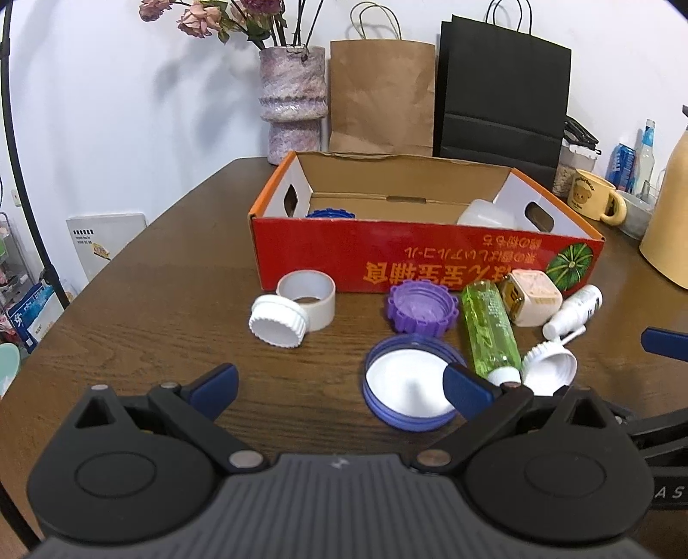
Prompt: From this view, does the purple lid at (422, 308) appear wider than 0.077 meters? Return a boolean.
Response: False

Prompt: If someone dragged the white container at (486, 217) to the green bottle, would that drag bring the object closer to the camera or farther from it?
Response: Closer

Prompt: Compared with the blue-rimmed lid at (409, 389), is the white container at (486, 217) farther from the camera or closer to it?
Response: Farther

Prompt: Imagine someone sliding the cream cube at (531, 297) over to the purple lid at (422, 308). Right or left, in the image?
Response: Left

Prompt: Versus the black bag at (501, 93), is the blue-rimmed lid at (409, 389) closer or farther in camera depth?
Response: Closer

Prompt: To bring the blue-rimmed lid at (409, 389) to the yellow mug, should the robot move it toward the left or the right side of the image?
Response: Right

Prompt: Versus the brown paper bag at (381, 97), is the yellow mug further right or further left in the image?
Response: Right

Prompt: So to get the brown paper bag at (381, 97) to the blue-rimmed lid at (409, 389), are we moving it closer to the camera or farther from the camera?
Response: Closer

